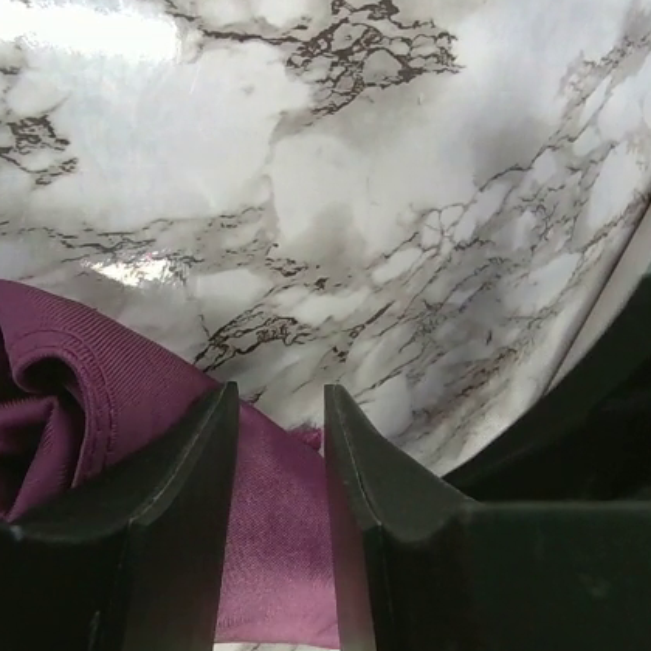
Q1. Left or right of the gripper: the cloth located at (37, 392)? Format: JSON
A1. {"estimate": "left"}

